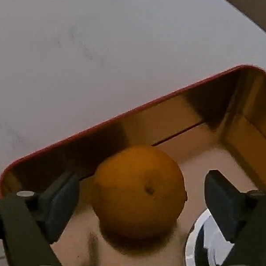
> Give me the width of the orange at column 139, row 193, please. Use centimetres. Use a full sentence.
The span of the orange at column 139, row 193 from edge to edge is 5.2 centimetres.
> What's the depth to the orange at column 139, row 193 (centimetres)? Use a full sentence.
The camera is separated from the orange at column 139, row 193 by 16.3 centimetres.
